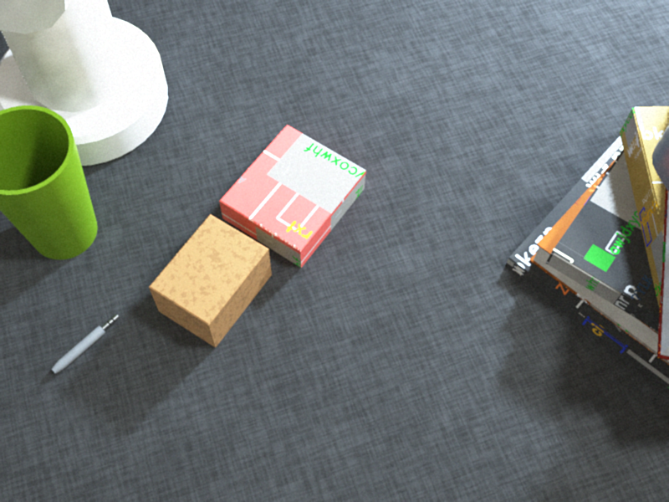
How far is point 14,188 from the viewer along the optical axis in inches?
21.95

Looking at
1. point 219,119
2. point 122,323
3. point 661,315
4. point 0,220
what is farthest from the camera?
point 219,119

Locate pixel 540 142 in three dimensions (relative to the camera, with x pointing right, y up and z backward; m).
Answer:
(0.159, 0.084, -0.637)

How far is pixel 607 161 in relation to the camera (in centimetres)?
61.5

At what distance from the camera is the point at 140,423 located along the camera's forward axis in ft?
1.732

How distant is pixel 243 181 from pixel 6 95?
190mm

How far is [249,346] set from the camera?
1.817ft

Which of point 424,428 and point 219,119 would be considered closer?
point 424,428

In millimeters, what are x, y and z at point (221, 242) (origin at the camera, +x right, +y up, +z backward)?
(-75, 6, -546)

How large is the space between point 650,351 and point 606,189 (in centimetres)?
11.2

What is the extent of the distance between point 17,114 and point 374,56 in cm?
28.9

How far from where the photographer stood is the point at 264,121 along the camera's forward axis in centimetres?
64.2

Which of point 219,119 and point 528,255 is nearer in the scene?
point 528,255

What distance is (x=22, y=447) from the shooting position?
52.0 centimetres

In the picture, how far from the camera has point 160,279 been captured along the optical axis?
532 mm

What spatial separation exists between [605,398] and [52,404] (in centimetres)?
36.0

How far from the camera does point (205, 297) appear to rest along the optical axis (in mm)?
527
